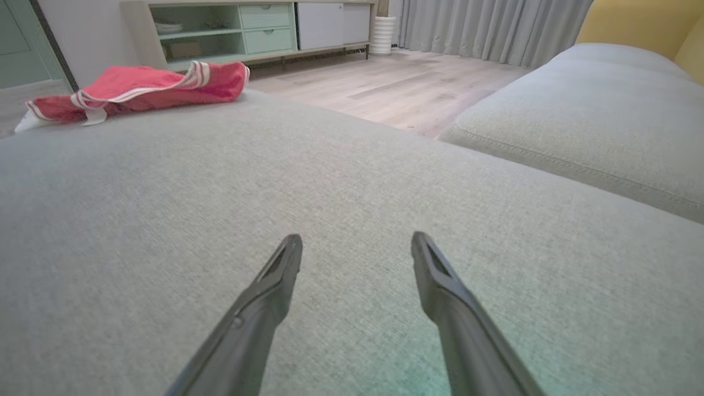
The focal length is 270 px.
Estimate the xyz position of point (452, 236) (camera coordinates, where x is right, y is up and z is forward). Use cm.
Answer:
(6.1, -1.0, 16.6)

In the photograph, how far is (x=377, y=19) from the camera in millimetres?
2748

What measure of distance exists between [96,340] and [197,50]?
7.432ft

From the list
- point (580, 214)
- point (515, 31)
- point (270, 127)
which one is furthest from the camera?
point (515, 31)

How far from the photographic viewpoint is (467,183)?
22.1 cm

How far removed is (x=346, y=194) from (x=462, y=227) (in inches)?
3.26

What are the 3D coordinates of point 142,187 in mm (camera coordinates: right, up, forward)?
(-167, 26, 211)

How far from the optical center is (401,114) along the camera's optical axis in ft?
5.043

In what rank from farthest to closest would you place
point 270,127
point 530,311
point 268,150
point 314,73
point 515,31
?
point 515,31 > point 314,73 > point 270,127 > point 268,150 > point 530,311

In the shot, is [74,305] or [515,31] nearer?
[74,305]

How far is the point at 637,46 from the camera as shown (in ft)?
5.532

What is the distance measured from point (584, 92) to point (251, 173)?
706 mm

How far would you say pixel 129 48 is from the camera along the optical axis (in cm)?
165.5

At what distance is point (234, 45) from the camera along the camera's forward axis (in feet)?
6.087

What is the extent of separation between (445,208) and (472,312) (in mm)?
127

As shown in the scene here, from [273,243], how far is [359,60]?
10.001ft

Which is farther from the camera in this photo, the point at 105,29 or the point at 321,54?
the point at 321,54

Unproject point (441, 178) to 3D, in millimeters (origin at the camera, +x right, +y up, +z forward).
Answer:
(75, 35, 226)

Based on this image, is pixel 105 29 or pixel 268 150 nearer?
pixel 268 150

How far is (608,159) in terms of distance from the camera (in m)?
0.362

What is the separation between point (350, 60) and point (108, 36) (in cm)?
192.7

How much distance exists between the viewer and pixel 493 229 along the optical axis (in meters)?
0.173

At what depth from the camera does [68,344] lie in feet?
0.393
